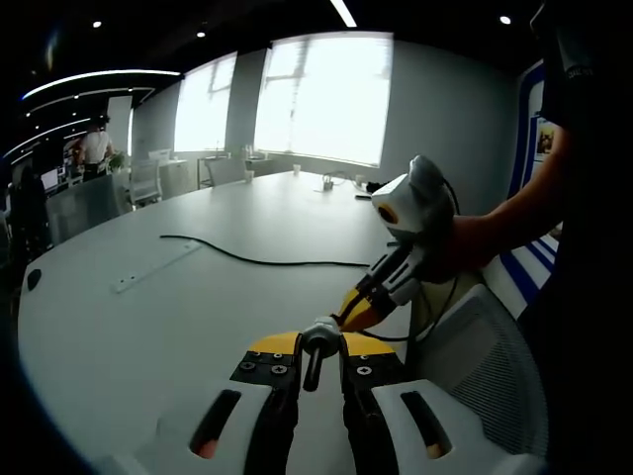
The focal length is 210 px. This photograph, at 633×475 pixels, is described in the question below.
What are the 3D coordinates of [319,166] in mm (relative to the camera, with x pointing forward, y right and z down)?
(2592, 1, -948)

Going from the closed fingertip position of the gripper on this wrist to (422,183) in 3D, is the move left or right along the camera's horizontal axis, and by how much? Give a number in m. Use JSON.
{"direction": "right", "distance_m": 0.095}

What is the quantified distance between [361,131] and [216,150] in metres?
2.612

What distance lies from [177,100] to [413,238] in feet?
18.678

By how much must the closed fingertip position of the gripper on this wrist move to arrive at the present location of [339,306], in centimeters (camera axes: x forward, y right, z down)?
(29.4, 3.7, 7.5)

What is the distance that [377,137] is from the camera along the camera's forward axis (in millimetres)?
2219

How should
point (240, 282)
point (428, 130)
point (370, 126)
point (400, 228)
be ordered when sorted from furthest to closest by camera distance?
point (370, 126) → point (428, 130) → point (240, 282) → point (400, 228)

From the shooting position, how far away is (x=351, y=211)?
101.8 centimetres

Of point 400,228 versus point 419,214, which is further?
point 400,228

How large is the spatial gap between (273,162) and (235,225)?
2420 mm

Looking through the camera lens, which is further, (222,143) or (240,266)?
(222,143)

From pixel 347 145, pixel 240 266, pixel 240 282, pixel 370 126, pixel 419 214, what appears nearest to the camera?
pixel 419 214

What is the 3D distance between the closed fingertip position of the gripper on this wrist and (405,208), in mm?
141

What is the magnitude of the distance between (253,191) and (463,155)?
7.014 feet

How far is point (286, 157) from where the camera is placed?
9.010 ft

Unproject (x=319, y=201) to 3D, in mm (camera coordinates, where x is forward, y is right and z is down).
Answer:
(1130, 0, -212)

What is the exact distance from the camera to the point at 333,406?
0.709ft

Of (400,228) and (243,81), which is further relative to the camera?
(243,81)

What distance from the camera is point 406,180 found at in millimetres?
194

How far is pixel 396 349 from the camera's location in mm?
311

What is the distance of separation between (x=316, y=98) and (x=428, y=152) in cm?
158.0

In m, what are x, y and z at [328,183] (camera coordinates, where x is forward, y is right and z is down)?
(1.518, 0.066, -0.421)

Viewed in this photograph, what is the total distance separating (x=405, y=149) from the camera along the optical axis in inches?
81.00

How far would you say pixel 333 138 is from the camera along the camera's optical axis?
2.445m

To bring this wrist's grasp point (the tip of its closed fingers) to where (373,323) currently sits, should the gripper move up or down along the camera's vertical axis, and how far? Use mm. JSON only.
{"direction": "down", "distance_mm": 28}

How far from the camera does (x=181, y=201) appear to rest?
91.2 cm

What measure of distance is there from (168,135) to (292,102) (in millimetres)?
3599
